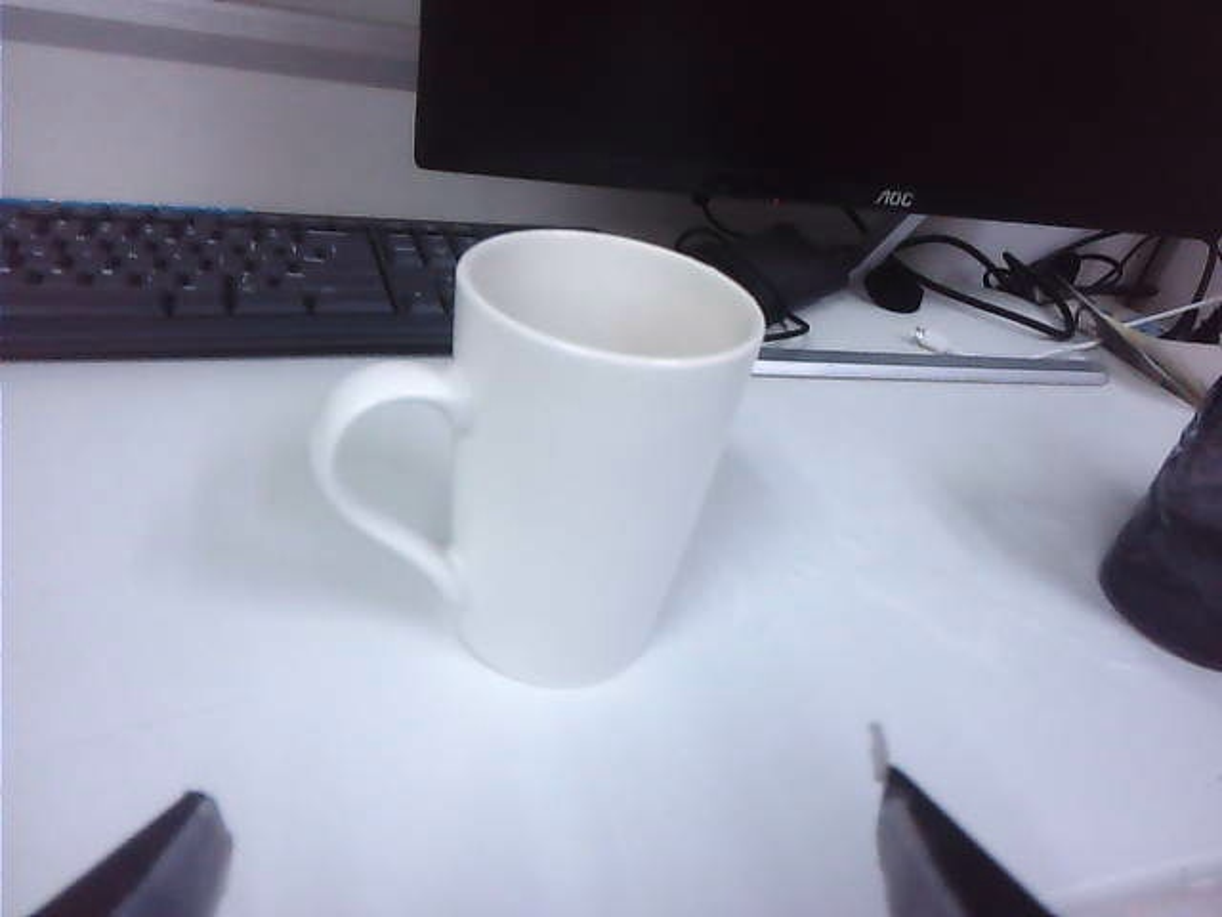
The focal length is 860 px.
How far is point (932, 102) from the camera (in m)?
0.475
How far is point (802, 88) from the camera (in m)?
0.447
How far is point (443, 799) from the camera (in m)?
0.237
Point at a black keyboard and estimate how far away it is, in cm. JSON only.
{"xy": [100, 277], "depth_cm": 38.9}
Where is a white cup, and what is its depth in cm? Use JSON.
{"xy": [592, 386], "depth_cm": 20.8}
